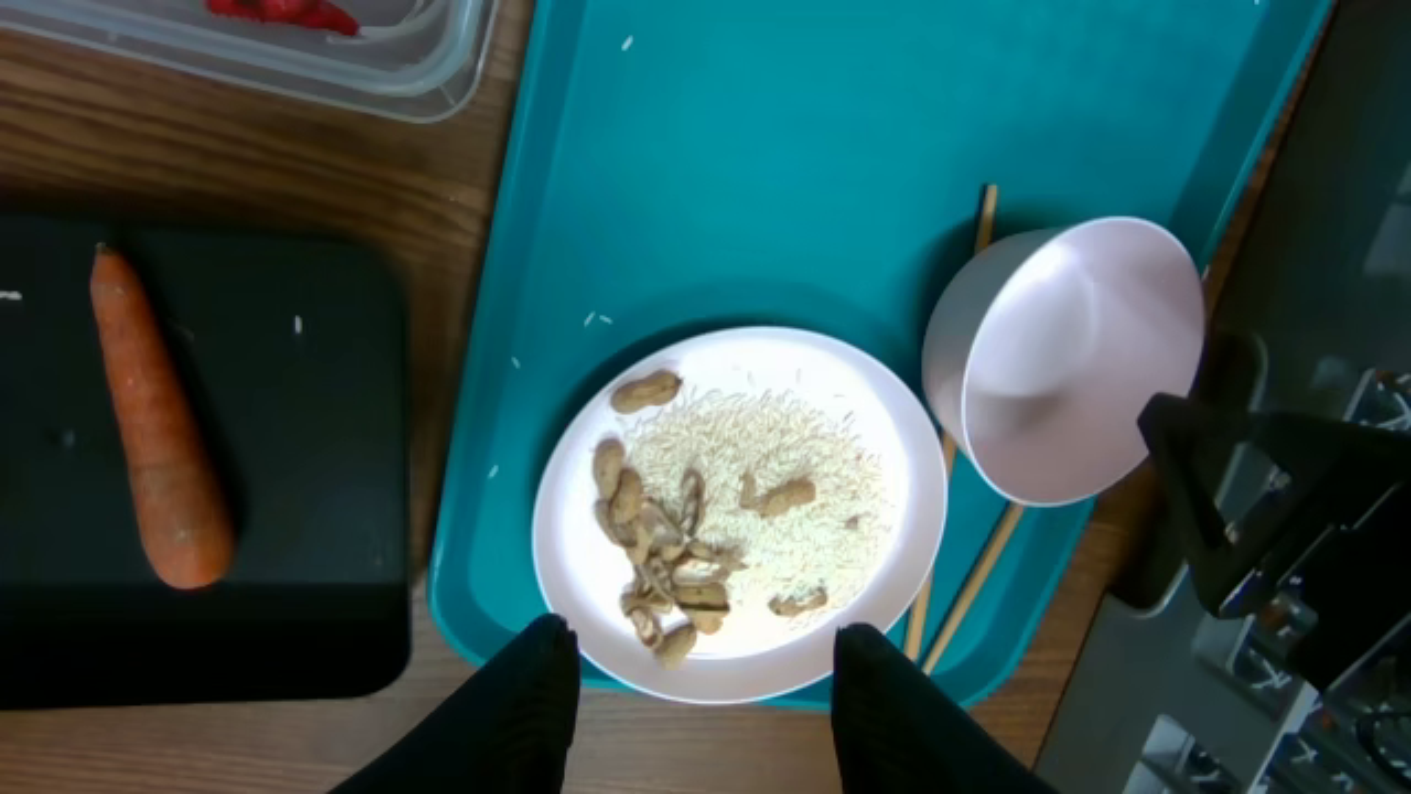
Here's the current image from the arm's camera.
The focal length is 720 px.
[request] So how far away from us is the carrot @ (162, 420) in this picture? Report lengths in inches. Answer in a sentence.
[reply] The distance from the camera to the carrot @ (162, 420) comes out to 10.1 inches.
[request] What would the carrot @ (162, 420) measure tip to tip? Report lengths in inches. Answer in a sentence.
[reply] The estimate for the length of the carrot @ (162, 420) is 4.8 inches.
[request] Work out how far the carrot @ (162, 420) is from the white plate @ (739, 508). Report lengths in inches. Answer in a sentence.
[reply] The Euclidean distance from the carrot @ (162, 420) to the white plate @ (739, 508) measures 8.8 inches.
